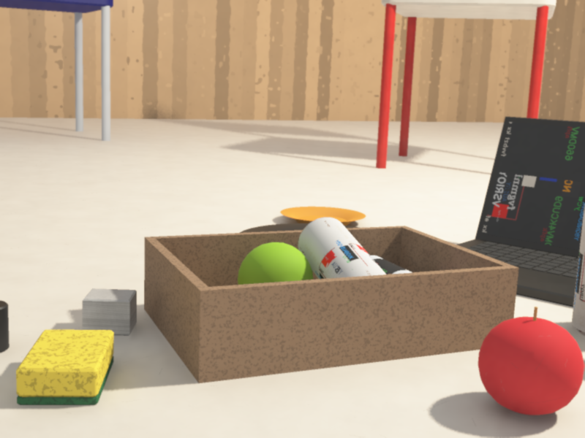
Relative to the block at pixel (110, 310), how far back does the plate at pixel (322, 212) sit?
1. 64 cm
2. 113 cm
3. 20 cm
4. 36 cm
1

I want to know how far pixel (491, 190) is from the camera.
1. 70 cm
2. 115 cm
2

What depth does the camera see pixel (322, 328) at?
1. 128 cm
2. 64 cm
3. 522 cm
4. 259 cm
2

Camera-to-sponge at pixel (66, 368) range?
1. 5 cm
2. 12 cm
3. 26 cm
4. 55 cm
4

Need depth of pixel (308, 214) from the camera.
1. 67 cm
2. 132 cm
2

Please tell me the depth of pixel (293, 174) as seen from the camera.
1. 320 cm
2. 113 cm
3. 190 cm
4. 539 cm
3

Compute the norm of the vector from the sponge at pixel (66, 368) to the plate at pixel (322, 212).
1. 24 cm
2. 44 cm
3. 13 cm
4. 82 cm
4

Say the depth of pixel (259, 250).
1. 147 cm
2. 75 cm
2

